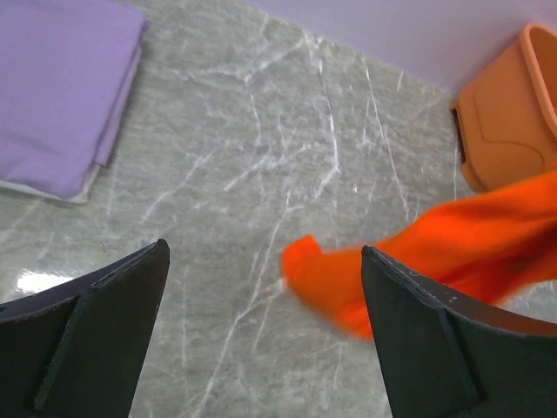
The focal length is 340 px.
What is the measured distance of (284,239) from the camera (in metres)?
0.421

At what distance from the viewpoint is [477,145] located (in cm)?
58.7

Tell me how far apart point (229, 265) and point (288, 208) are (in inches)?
4.33

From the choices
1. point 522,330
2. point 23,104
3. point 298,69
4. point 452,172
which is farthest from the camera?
point 452,172

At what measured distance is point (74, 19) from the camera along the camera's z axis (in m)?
0.346

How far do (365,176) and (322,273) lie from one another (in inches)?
8.41

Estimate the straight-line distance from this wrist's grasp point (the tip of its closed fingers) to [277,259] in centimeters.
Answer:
26.2

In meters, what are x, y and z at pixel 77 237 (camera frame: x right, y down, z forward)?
(-0.195, 0.025, 0.331)

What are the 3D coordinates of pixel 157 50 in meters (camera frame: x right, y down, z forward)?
(-0.157, -0.212, 0.445)

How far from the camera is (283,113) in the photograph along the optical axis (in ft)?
1.619

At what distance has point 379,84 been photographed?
61.2cm

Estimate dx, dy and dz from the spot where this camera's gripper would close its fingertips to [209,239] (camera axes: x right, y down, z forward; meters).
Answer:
(-0.070, 0.015, 0.234)

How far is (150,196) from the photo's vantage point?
0.374 metres

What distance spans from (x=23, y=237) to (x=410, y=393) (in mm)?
351

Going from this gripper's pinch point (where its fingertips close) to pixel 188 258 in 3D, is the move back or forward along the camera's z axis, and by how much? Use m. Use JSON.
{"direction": "forward", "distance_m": 0.218}

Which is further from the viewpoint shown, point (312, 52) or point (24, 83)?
point (312, 52)

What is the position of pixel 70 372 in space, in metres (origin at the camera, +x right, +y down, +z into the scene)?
(-0.049, 0.038, 0.080)

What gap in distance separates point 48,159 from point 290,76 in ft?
1.168

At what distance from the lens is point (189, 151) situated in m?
0.412

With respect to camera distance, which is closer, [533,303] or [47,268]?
[47,268]

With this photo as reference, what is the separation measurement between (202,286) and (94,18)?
0.305 meters

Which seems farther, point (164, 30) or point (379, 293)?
point (164, 30)

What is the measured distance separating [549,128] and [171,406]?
58.7 centimetres

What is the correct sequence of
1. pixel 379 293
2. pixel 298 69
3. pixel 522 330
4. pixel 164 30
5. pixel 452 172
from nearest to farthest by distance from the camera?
pixel 522 330 → pixel 379 293 → pixel 164 30 → pixel 298 69 → pixel 452 172

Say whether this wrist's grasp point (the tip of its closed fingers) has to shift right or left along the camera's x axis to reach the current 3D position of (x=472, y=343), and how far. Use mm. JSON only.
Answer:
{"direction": "right", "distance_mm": 43}

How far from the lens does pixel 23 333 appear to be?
6.6 centimetres

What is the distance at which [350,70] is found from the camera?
23.25 inches
